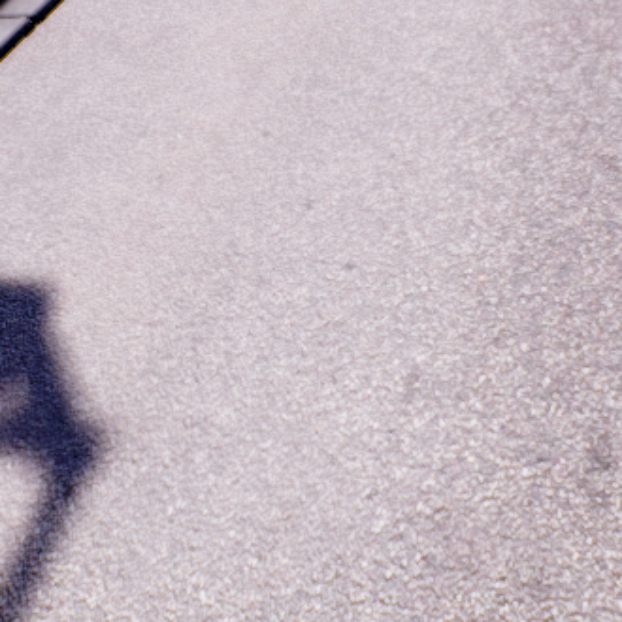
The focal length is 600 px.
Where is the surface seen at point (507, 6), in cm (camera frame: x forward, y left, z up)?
(217, -77, 119)

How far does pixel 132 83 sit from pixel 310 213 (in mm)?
1236

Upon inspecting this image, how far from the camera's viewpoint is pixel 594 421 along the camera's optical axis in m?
1.35

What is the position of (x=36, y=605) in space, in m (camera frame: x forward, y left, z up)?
(1.46, 0.59, -0.61)

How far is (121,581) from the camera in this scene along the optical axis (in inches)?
56.6

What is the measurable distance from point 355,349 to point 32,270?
1160 millimetres

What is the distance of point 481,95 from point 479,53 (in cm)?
24

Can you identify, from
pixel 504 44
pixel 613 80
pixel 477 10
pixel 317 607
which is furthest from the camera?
pixel 477 10

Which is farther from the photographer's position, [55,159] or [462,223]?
[55,159]

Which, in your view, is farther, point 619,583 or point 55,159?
point 55,159

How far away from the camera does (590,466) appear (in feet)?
4.30

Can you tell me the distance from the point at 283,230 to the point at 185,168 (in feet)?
1.73

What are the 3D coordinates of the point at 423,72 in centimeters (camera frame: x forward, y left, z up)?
(208, -41, 88)

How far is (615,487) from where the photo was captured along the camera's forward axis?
128 cm

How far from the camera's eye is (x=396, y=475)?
1400mm

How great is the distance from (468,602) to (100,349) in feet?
3.70

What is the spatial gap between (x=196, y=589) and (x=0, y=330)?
3.39 ft

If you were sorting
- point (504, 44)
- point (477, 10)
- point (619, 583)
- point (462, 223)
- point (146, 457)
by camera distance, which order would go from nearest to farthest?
point (619, 583) < point (146, 457) < point (462, 223) < point (504, 44) < point (477, 10)

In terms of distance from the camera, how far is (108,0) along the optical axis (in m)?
3.04

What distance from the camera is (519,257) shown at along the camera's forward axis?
160cm

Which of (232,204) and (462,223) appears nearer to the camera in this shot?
(462,223)

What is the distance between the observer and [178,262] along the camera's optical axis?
1.89 meters

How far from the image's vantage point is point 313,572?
1349mm
